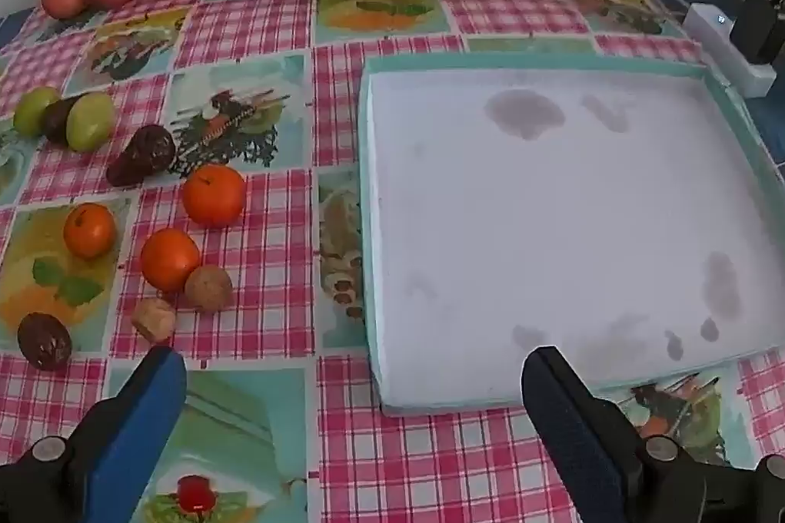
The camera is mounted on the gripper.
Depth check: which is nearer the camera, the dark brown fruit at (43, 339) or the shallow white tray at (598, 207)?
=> The nearer to the camera, of the dark brown fruit at (43, 339) and the shallow white tray at (598, 207), is the dark brown fruit.
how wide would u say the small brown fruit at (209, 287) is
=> The real-world width of the small brown fruit at (209, 287) is close to 2.6 cm.
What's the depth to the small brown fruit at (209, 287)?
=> The small brown fruit at (209, 287) sits 24.0 cm from the camera.
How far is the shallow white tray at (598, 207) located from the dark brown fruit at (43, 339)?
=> The distance of the shallow white tray at (598, 207) from the dark brown fruit at (43, 339) is about 34.5 cm.
